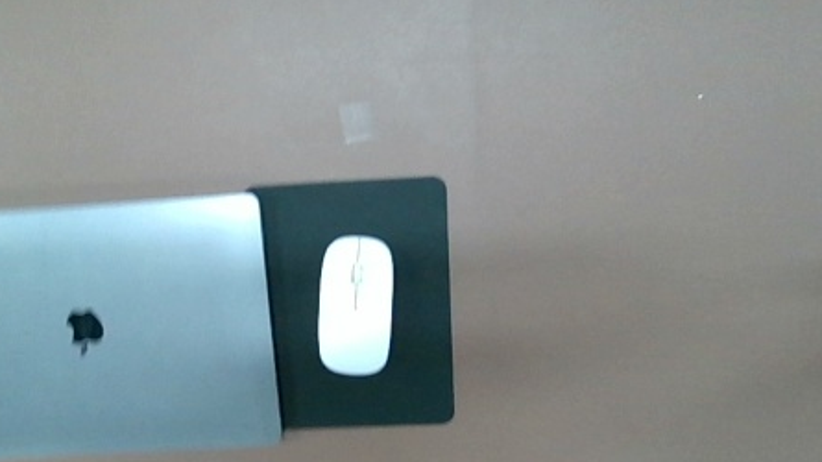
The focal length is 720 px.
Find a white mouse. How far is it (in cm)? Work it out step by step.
Position in the image: (359, 263)
Edge pixels: (352, 376), (358, 235)
Apparent span = sqrt((358 - 352)^2 + (376 - 235)^2) = 141 px
Physical span: about 11.6 cm
Depth = focal length * physical span / apparent span = 720 * 11.6 / 141 = 59.2 cm
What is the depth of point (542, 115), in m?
0.56
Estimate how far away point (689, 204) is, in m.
0.56
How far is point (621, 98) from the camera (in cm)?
55.0
